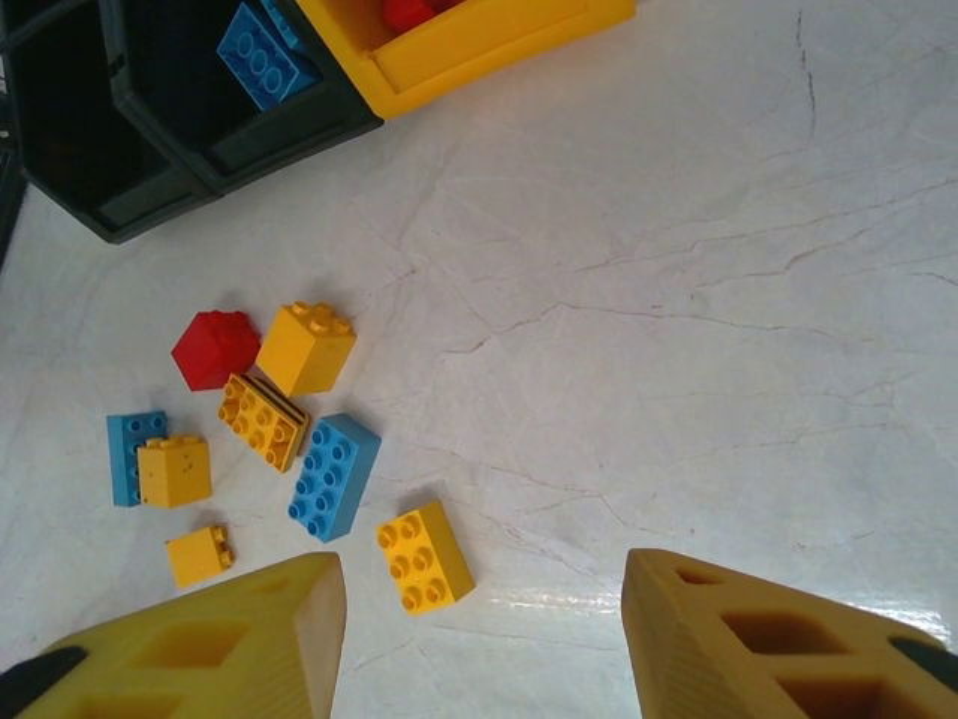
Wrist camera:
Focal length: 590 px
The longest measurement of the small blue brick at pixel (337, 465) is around 3 inches.
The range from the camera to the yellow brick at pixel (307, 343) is 12 inches.
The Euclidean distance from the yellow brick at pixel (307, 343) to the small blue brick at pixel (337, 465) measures 3 inches.
